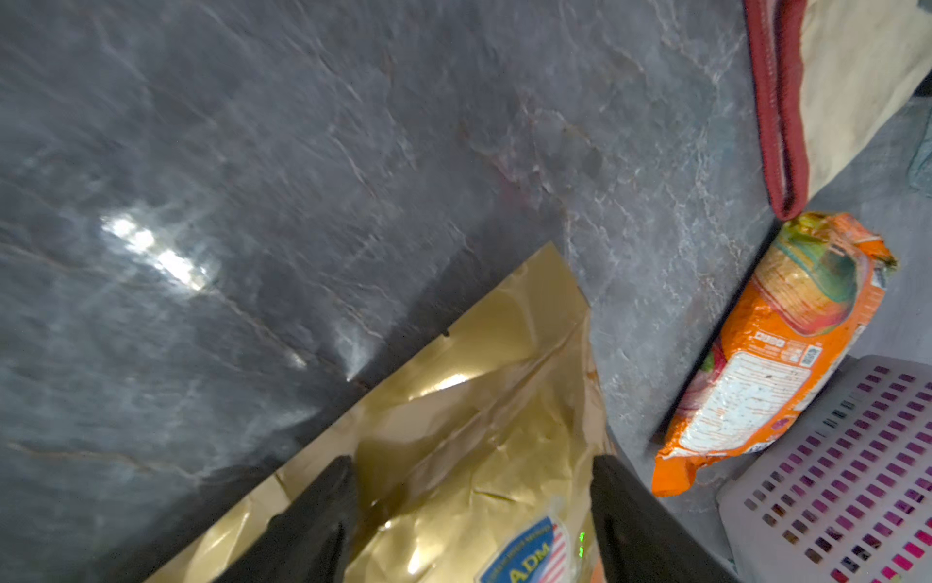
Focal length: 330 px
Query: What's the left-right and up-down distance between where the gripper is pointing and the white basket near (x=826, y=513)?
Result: Right 0.260 m and down 0.157 m
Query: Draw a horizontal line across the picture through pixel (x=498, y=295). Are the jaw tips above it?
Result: No
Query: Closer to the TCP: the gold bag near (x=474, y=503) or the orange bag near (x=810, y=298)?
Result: The gold bag
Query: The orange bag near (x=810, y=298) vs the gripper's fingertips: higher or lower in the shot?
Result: Higher
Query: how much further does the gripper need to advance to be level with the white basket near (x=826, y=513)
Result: Approx. 0.080 m
